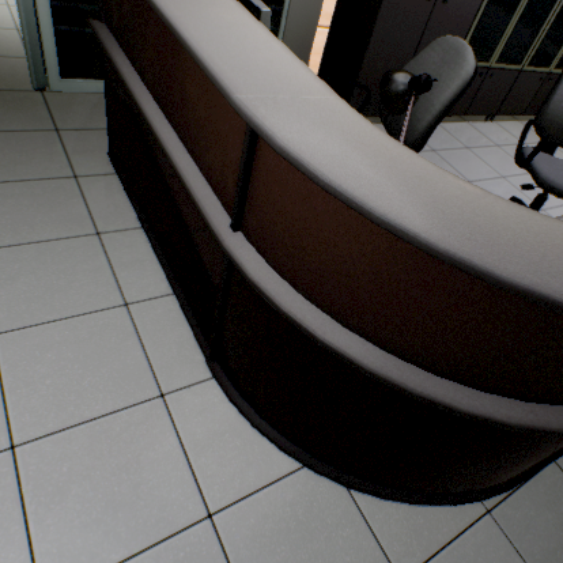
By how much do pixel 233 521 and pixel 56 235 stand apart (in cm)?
160

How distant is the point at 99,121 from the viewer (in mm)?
3069

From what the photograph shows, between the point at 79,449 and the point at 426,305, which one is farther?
the point at 79,449

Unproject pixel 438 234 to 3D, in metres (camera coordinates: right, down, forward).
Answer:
(0.32, -0.10, 0.86)

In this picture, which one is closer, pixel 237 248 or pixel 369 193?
pixel 369 193

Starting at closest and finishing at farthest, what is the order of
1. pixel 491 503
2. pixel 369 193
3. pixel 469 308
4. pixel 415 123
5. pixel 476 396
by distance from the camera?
pixel 369 193, pixel 469 308, pixel 476 396, pixel 491 503, pixel 415 123

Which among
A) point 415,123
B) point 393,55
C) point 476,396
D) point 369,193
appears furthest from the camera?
point 393,55

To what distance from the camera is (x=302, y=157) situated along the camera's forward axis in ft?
3.12

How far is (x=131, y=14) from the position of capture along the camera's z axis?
1864 mm

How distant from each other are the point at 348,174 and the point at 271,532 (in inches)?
49.9

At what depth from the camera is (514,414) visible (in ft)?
3.65

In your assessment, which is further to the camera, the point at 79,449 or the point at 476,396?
the point at 79,449

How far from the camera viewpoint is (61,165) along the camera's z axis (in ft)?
8.76

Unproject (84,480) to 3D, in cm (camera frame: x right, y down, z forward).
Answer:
(-65, 67, 154)

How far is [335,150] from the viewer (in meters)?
1.00

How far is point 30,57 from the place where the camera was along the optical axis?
3004 millimetres

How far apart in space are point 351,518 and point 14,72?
356 cm

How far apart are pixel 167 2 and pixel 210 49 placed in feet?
1.12

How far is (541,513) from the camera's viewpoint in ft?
5.72

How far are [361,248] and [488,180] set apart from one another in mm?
3381

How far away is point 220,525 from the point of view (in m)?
1.52

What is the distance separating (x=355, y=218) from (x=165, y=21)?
882mm

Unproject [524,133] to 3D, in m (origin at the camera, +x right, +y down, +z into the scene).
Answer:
(1.71, -1.03, 2.89)
